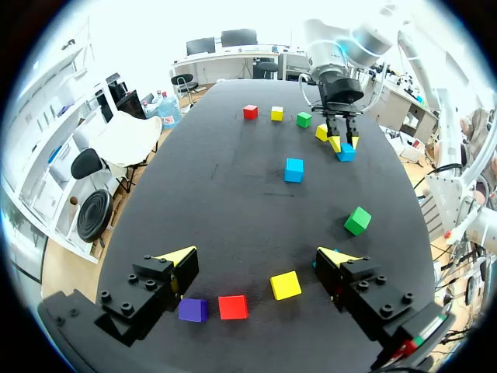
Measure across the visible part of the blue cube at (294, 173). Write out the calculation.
Physical span ≈ 4.4 cm
Edge pixels: (293, 182), (296, 158)
Span in pixels = √((296 − 293)² + (182 − 158)²) = 24 px
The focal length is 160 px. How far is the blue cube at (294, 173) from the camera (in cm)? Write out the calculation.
Distance = focal length × physical span ÷ span in pixels = 160 × 4.4 ÷ 24 = 29.3 cm
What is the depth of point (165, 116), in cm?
163.3
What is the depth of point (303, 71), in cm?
202.8
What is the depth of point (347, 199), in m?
0.270
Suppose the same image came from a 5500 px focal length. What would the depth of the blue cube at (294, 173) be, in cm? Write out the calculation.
Distance = focal length × physical span ÷ span in pixels = 5500 × 4.4 ÷ 24 = 1008.3 cm
